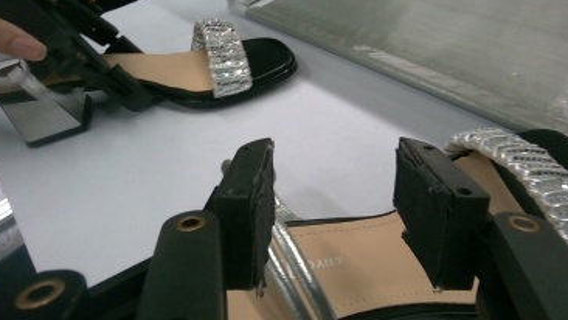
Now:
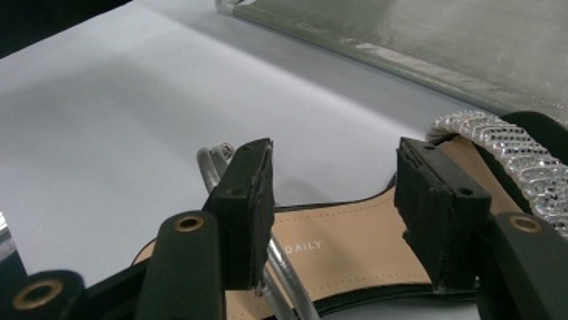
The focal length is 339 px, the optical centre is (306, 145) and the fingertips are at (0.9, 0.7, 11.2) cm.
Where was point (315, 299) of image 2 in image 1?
[339, 316]
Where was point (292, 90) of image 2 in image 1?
[306, 97]
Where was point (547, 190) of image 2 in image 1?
out of view
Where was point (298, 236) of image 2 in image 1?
[319, 252]
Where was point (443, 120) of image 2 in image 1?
[461, 136]
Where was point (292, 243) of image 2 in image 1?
[314, 258]
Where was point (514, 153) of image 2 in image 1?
[537, 174]
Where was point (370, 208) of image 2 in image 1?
[387, 224]
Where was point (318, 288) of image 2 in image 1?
[340, 305]
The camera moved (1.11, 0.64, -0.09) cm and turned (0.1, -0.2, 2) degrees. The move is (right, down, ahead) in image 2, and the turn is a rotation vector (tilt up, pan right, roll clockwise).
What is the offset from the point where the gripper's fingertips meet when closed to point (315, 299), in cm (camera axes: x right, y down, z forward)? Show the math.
Same point in image 1: (339, 316)
Lens distortion: small
Corrected for the turn = (339, 316) rotated by (-0.1, 0.2, -2) degrees = (346, 316)
Disparity in x = 346 - 315 = 31 px
Pixels from centre = 346 - 306 = 40 px
Depth = (focal length * move right - pixels from centre * move ahead) / disparity = (339 * 1.11 - 40 * (-0.09)) / 31 = (376.29 - (-3.6)) / 31 = 379.89 / 31 = 12.3 cm
Right of the camera = (x - centre x) * depth / focal length = (315 - 306) * 12.3 / 339 = 0.3 cm
Down from the camera = (y - centre y) * depth / focal length = (299 - 145) * 12.3 / 339 = 5.6 cm
Offset = (right, down, depth) - fingertips = (0.3, 5.6, 12.3) - (0.9, 0.7, 11.2) = (-0.6, 4.9, 1.1) cm
Would closing now pinch that exact spot? no
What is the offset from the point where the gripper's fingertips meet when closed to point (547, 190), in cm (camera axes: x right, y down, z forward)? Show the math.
Same point in image 1: out of view, so can't triangulate
Estimated depth ~ 13.6 cm
Right of the camera = (x - centre x) * depth / focal length = (547 - 306) * 13.6 / 339 = 9.7 cm
Down from the camera = (y - centre y) * depth / focal length = (190 - 145) * 13.6 / 339 = 1.8 cm
Offset = (right, down, depth) - fingertips = (9.7, 1.8, 13.6) - (0.9, 0.7, 11.2) = (8.8, 1.1, 2.4) cm
Would closing now pinch that exact spot? no
